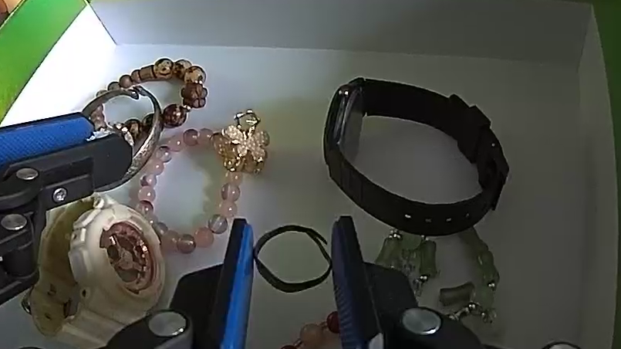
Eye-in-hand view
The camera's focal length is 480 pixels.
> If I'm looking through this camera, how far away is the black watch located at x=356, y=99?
roughly 17.7 centimetres
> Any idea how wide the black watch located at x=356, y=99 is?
roughly 6.5 centimetres
